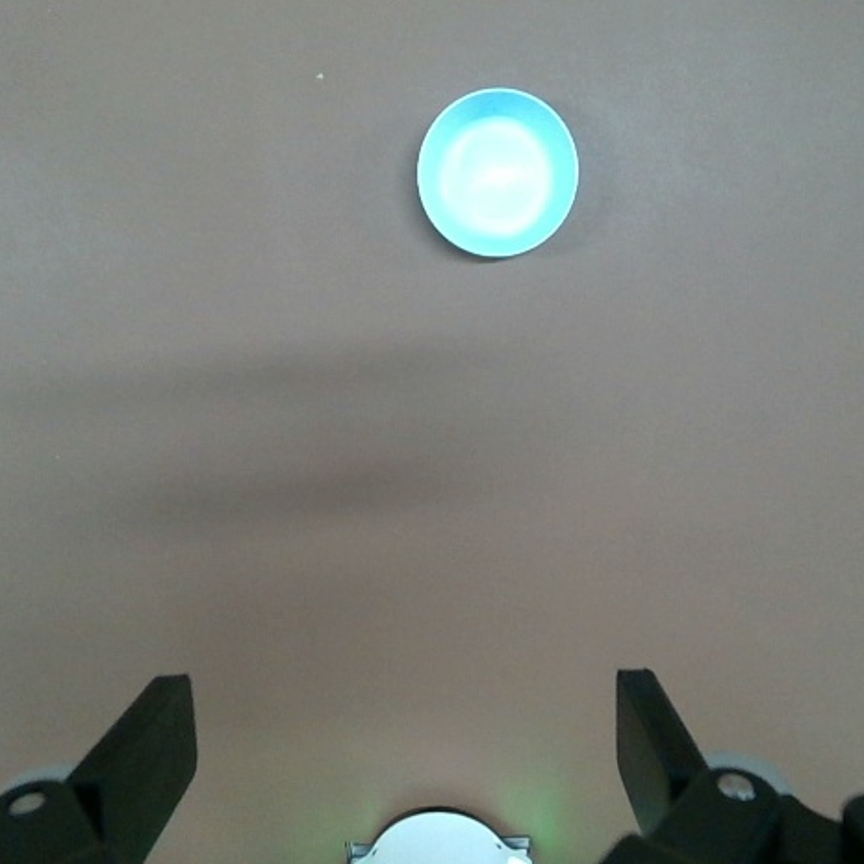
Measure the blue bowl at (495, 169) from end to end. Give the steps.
Physical size ≈ 12.4 cm
Edge pixels: (497, 89), (497, 256)
Size in pixels = 256 − 89 = 167 px
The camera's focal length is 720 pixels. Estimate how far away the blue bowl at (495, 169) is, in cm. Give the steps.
Distance from the camera = focal length × physical size ÷ size in pixels = 720 × 12.4 ÷ 167 = 53.5 cm
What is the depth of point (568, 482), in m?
0.625
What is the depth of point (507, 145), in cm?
56.2
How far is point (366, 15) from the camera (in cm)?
54.3
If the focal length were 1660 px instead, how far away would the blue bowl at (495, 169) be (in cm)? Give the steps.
Distance from the camera = focal length × physical size ÷ size in pixels = 1660 × 12.4 ÷ 167 = 123.3 cm
